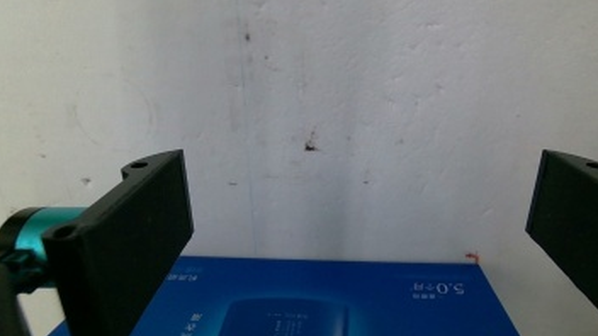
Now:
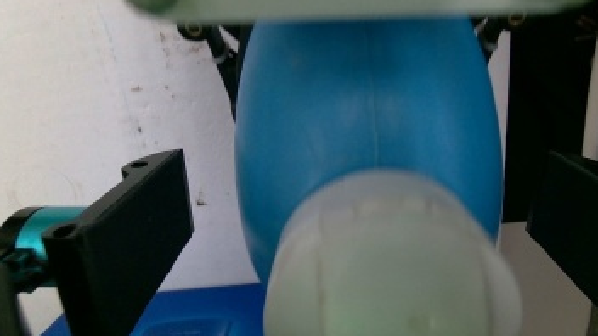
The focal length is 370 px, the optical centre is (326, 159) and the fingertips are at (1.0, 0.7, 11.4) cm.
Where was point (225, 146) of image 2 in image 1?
[357, 73]
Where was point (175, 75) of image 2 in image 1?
out of view
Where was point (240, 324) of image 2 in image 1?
[359, 313]
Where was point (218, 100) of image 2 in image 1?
[359, 6]
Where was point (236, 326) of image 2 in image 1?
[355, 314]
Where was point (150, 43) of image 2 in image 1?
out of view
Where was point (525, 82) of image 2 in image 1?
out of view
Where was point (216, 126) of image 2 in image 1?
[351, 43]
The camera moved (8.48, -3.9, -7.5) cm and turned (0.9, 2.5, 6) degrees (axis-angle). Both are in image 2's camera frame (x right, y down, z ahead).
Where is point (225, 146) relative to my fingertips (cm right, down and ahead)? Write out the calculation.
Same point in image 1: (357, 73)
Lens distortion: small
With the camera's turn undone = (357, 73) rotated by (-0.9, -2.5, -6) degrees = (332, 77)
Disparity in x = 332 - 225 = 107 px
Pixels from centre = 332 - 326 = 6 px
Depth = (focal length * move right - pixels from centre * move ahead) / disparity = (370 * 8.48 - 6 * (-7.5)) / 107 = (3137.6 - (-45)) / 107 = 3182.6 / 107 = 29.7 cm
Right of the camera = (x - centre x) * depth / focal length = (225 - 326) * 29.7 / 370 = -8.1 cm
Down from the camera = (y - centre y) * depth / focal length = (146 - 159) * 29.7 / 370 = -1.0 cm
Offset = (right, down, depth) - fingertips = (-8.1, -1.0, 29.7) - (1.0, 0.7, 11.4) = (-9.1, -1.7, 18.3) cm
Between the fingers? no
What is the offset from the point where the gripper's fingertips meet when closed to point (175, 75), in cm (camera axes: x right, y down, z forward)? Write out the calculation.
Same point in image 1: out of view, so can't triangulate
Depth by eye ~ 27.9 cm
Right of the camera = (x - centre x) * depth / focal length = (175 - 326) * 27.9 / 370 = -11.4 cm
Down from the camera = (y - centre y) * depth / focal length = (75 - 159) * 27.9 / 370 = -6.3 cm
Offset = (right, down, depth) - fingertips = (-11.4, -6.3, 27.9) - (1.0, 0.7, 11.4) = (-12.4, -7.0, 16.5) cm
Between the fingers? no
